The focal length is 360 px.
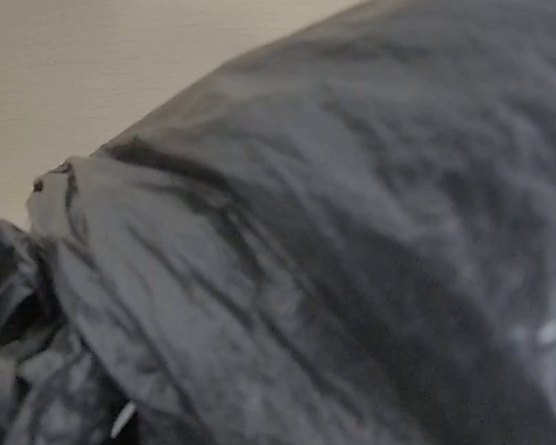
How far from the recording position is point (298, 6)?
0.15 meters

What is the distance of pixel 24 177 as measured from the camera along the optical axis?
0.12 metres

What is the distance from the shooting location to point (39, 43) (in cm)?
12.0

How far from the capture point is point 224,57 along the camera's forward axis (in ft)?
0.47

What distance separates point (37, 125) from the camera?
12.3 centimetres

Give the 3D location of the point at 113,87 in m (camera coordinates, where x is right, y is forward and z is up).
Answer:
(-0.065, 0.132, 0.057)

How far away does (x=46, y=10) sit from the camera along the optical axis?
4.68 inches

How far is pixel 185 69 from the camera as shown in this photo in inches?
5.53

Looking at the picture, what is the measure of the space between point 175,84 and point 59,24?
0.192 ft

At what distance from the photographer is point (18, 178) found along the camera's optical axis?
0.401 ft

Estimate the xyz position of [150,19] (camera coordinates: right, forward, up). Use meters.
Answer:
(-0.050, 0.133, 0.087)

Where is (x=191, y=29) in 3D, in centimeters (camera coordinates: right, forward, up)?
(-3.3, 13.9, 8.3)

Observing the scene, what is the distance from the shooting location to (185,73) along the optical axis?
0.462 feet
